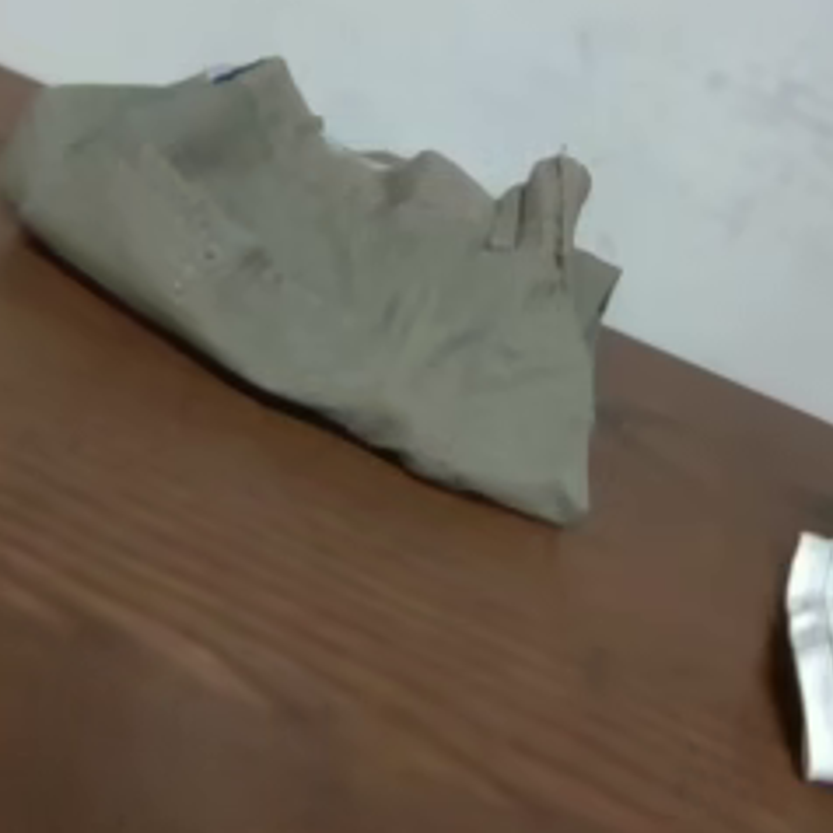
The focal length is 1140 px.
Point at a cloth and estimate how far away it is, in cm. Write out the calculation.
Pixel: (397, 295)
Opposite edges: (10, 152), (589, 350)
Apparent span = √((589 − 10)² + (350 − 152)²) = 612 px
True span ≈ 24.9 cm
Depth = focal length × true span ÷ apparent span = 1140 × 24.9 ÷ 612 = 46.4 cm
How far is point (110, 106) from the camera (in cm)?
45.9
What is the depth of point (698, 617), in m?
0.440
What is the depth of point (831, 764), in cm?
38.3
